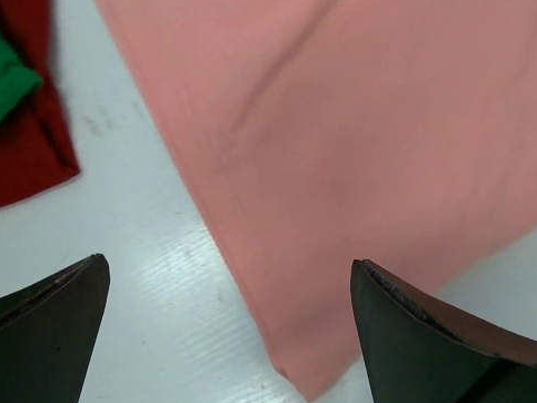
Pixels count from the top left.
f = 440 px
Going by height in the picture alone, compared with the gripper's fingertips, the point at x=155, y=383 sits lower.
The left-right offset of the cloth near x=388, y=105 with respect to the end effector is 10.6 cm right.
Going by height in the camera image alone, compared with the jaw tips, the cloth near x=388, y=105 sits higher.
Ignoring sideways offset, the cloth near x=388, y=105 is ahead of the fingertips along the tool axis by 17.7 cm.
